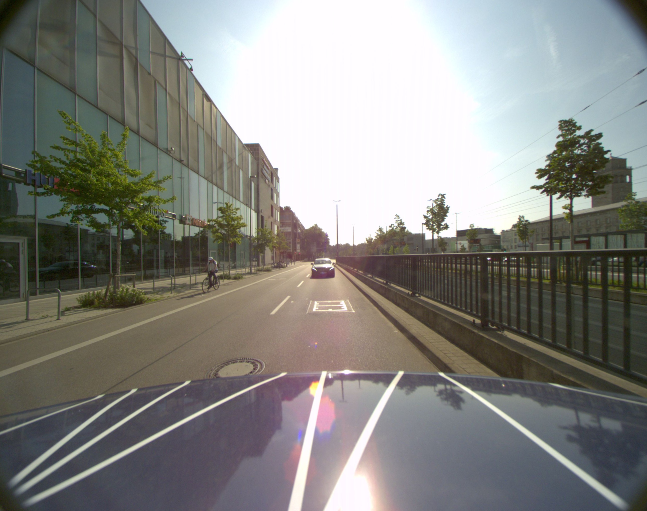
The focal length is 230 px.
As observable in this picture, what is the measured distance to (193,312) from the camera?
754cm

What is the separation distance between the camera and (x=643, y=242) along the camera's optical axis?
16808 millimetres

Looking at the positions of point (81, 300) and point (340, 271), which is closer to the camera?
point (81, 300)

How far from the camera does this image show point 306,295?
10049 mm

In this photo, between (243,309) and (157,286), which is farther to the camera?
(157,286)

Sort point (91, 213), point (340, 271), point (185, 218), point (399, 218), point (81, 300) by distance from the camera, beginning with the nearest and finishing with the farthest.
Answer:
point (91, 213), point (81, 300), point (185, 218), point (340, 271), point (399, 218)

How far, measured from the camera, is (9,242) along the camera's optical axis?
8.11 meters

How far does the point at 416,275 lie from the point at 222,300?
813 cm

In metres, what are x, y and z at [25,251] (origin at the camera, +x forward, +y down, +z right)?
(8.58, -0.25, -11.29)

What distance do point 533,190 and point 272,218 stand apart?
4311 cm

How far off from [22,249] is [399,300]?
44.4 ft

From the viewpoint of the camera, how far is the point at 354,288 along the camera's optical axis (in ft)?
37.6

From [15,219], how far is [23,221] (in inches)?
9.7

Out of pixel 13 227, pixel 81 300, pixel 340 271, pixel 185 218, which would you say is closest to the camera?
pixel 81 300

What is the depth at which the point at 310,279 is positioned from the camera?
16969 millimetres

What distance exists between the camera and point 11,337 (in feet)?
17.5

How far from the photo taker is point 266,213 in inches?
1672

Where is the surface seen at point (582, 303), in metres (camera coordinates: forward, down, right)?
(6.76, 1.34, 7.68)

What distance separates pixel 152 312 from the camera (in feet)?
25.5

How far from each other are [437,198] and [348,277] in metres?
10.3

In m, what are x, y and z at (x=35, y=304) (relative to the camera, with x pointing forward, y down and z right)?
(8.59, 1.76, -10.94)

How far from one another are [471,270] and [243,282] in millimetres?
16016

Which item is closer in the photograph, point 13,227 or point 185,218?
point 13,227
